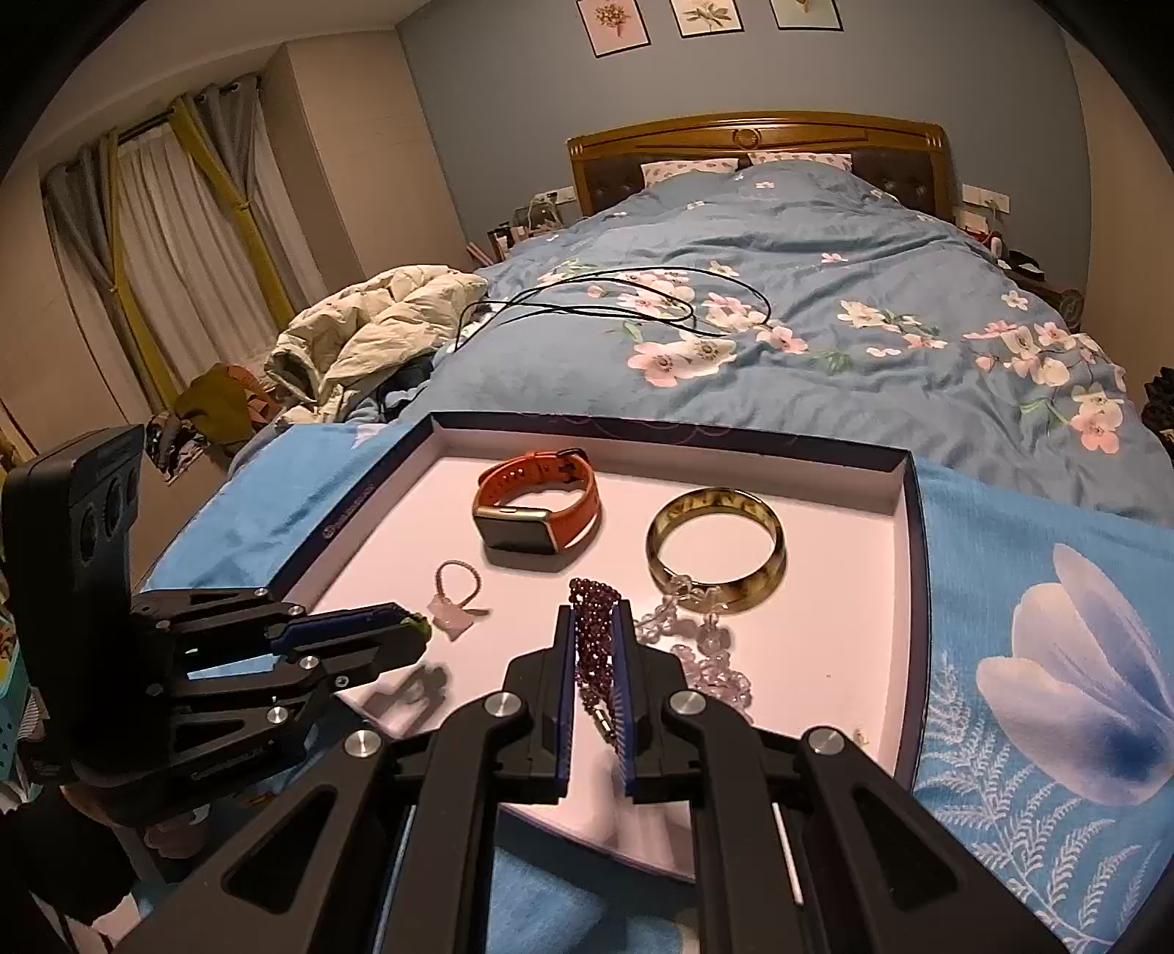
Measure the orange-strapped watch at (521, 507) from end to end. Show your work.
Actual span ≈ 6.1 cm
Opposite edges: (473, 517), (597, 492)
Span in pixels = √((597 - 473)² + (517 - 492)²) = 126 px
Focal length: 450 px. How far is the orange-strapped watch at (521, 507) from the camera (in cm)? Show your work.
Distance from the camera = focal length × actual span / span in pixels = 450 × 6.1 / 126 = 21.8 cm
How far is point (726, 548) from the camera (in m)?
0.20
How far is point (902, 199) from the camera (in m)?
1.19
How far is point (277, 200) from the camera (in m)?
1.63
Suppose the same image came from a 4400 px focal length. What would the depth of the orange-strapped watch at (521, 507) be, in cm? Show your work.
Distance from the camera = focal length × actual span / span in pixels = 4400 × 6.1 / 126 = 213.0 cm
